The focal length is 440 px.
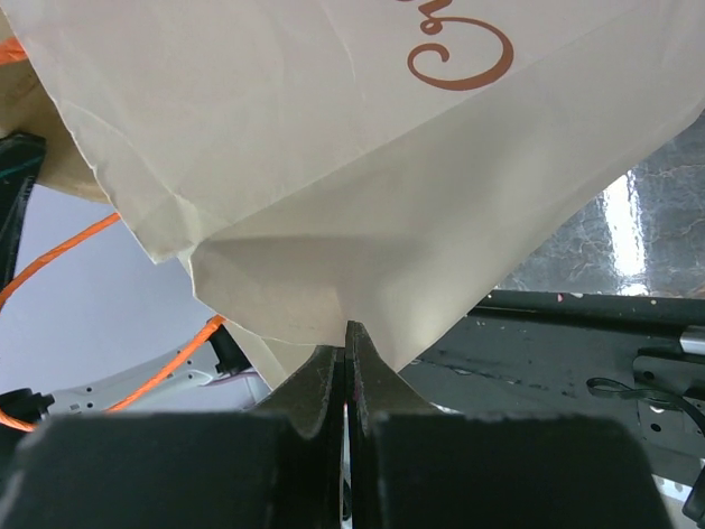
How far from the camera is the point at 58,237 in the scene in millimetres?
777

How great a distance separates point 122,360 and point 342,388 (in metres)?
0.891

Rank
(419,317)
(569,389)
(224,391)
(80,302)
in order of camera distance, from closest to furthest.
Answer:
(419,317) < (569,389) < (80,302) < (224,391)

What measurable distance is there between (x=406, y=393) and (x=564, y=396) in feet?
1.073

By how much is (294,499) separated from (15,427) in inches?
21.27

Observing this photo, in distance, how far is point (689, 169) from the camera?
0.246 metres

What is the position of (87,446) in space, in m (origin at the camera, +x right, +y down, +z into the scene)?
(-0.019, 0.013, 0.032)

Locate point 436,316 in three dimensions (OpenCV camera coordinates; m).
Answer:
(0.034, 0.021, 0.175)

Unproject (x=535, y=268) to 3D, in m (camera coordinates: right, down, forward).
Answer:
(0.143, 0.003, 0.342)

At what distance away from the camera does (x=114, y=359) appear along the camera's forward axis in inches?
32.85

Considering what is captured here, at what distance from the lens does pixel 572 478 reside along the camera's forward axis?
0.030 metres

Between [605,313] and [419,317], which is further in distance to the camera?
[605,313]

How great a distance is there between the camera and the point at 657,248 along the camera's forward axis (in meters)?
0.271

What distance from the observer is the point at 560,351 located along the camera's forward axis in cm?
34.7

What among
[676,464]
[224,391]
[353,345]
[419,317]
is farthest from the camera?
[224,391]

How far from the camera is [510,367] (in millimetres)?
391

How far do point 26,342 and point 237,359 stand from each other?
42.1cm

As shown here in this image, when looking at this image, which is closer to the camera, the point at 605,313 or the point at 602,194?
the point at 602,194

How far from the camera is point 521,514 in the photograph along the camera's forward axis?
0.094 ft

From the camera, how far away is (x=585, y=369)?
0.334 meters

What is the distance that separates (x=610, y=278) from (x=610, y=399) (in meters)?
0.096

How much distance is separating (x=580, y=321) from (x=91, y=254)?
81.7 cm

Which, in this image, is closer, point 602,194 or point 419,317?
point 419,317
